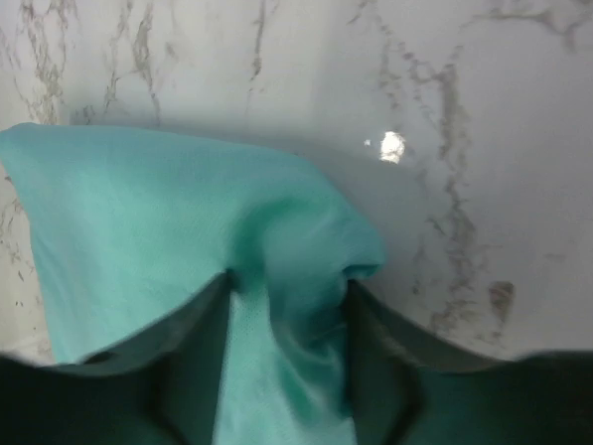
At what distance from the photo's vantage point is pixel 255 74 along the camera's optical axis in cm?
15.5

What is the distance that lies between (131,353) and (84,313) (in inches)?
6.80

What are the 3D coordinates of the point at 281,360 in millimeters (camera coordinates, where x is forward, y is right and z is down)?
(147, -6, 53)

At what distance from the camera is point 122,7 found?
19.0 centimetres

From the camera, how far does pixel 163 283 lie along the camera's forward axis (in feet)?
0.579

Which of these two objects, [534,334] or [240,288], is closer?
[534,334]

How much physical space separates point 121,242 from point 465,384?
172mm

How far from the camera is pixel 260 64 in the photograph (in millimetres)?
152

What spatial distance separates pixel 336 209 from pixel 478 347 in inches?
2.59

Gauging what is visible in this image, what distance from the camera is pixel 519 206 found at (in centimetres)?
11.4

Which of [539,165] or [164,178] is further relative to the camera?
[164,178]

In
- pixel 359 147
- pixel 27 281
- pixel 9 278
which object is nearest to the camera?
pixel 359 147

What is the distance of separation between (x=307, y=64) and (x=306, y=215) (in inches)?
2.18

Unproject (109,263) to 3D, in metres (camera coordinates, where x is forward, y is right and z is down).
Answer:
(0.193, -0.094, 0.021)

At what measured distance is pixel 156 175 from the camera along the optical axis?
0.516 ft

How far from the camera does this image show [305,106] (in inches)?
5.73

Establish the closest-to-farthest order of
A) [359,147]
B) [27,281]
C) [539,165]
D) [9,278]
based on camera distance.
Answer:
[539,165], [359,147], [27,281], [9,278]

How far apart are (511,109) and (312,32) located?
2.79 inches

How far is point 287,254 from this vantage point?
0.448 ft

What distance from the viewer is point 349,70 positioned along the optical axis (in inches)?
5.25

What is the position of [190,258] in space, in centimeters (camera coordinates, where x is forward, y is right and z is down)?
(16.1, -4.4, 1.5)

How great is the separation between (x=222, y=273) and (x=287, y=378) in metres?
0.048

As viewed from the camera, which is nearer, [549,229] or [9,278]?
[549,229]
